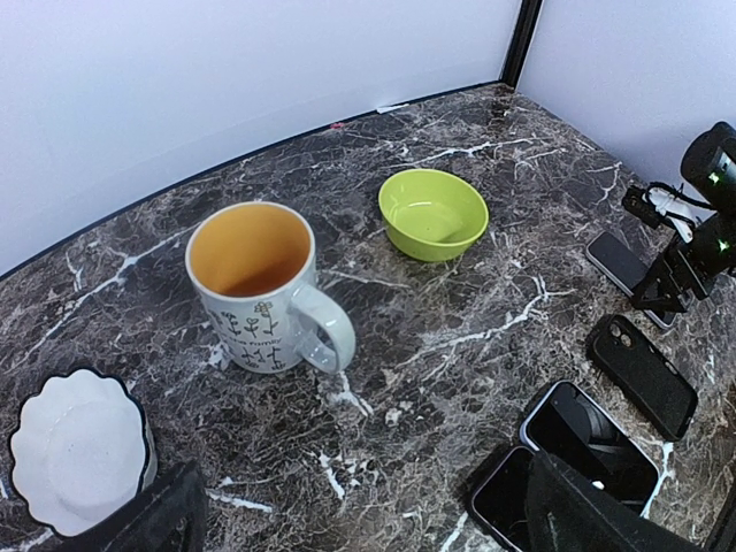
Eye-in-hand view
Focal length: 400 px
If you're looking at the orange-lined mug at x=251, y=270 in the image and want to look at the dark phone at x=619, y=350 next, which way do you shift your gaze, left or right? Right.
If a tape measure were stretched from the orange-lined mug at x=251, y=270 to the black phone at x=568, y=426, which way would it unroll in the image, left or right? Right.
To slide the black phone at x=568, y=426 to the horizontal centre of the photo, which way should it move, left or right? Left.
